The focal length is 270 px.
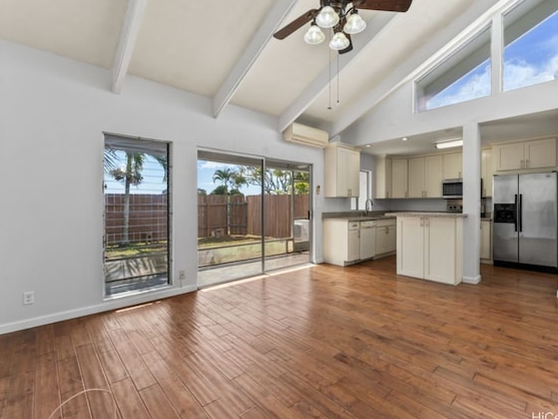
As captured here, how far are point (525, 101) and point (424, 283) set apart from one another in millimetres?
2935

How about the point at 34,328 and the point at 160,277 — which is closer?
the point at 34,328

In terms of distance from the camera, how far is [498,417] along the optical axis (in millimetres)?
1469

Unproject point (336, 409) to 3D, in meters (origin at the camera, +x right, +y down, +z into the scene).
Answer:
(0.34, 1.18, 1.59)

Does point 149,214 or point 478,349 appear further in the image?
point 149,214

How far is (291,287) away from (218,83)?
3092 mm

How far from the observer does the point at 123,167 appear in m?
3.50

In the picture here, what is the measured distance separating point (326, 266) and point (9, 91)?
4.97 meters

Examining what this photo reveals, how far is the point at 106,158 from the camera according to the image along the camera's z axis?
3352 millimetres

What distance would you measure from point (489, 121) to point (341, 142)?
2.53m

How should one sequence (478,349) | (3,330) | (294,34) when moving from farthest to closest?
(294,34)
(3,330)
(478,349)

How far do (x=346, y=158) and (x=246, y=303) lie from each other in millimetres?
3712

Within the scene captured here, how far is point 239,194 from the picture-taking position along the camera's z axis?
4653mm

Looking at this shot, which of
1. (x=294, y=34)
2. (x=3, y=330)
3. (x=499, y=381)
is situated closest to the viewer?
(x=499, y=381)

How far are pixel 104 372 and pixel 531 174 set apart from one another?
21.1 feet

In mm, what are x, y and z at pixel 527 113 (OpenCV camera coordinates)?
(3460, -1331, 3580)

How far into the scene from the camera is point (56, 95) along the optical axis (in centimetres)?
299

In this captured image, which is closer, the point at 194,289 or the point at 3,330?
the point at 3,330

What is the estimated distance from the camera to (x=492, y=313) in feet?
9.50

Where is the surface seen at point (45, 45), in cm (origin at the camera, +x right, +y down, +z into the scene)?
(-237, -167, 290)

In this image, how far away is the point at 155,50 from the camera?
10.6 feet

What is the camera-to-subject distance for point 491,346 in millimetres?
2218

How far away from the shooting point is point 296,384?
6.02 ft
